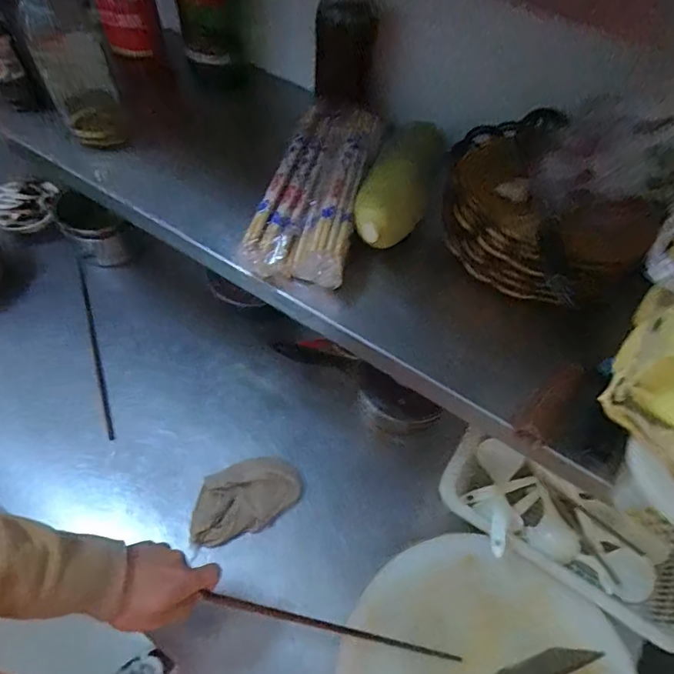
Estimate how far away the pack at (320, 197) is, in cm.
50.3
